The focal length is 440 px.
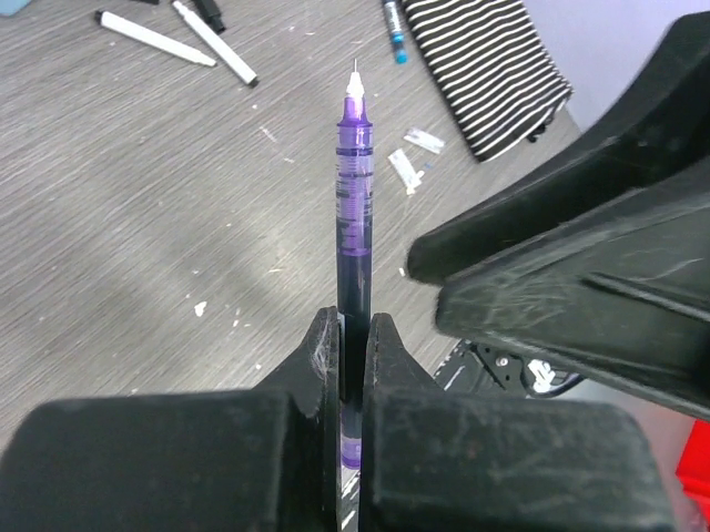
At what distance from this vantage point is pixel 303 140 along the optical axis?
0.377 meters

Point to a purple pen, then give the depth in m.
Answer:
(354, 200), 0.110 m

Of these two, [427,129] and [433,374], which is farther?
[427,129]

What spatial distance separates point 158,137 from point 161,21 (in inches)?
3.66

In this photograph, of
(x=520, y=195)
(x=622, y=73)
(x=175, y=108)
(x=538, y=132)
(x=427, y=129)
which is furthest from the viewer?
(x=622, y=73)

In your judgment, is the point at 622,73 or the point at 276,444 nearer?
the point at 276,444

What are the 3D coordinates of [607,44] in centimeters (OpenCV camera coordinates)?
(31.6, -28.0, 53.8)

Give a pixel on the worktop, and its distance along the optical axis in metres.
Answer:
(134, 243), 0.304 metres

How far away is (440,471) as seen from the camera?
31 mm

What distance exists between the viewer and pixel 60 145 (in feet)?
0.945

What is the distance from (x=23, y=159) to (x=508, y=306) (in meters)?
0.316

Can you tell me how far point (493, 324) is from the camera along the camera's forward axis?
0.338 ft

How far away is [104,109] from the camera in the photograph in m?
0.304

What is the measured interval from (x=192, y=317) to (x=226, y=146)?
136 millimetres

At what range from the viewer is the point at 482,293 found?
10.0cm

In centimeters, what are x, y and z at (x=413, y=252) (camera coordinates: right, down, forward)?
(1.8, -0.5, 13.2)

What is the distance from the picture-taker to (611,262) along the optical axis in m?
0.098

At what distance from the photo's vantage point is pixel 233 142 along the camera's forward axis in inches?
13.65

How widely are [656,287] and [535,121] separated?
17.90 inches

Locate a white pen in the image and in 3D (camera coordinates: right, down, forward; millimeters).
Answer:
(155, 39), at (-148, -170, 319)
